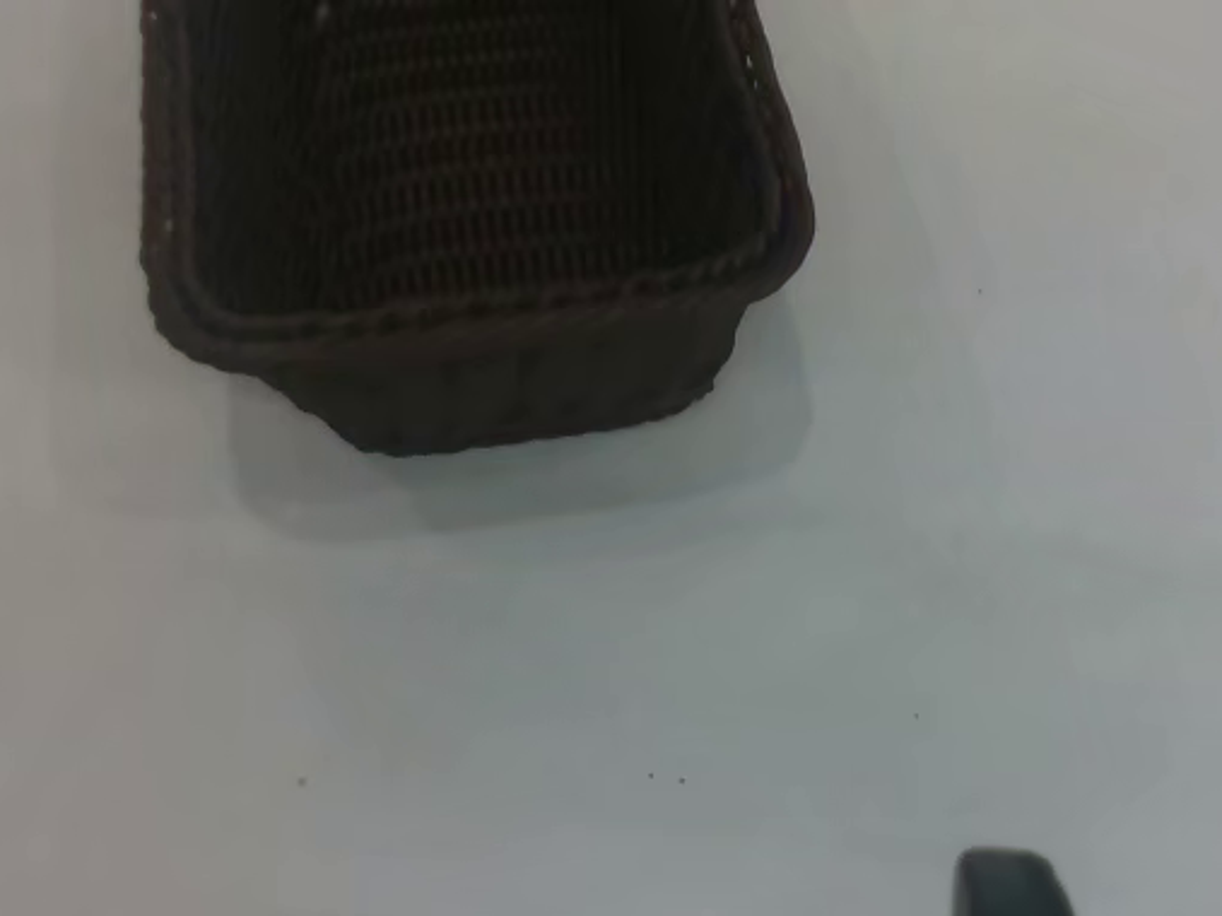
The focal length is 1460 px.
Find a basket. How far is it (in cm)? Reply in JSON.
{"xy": [488, 230], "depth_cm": 56.9}
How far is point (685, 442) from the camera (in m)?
0.528
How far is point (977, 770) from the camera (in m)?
0.467
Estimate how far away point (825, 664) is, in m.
0.484
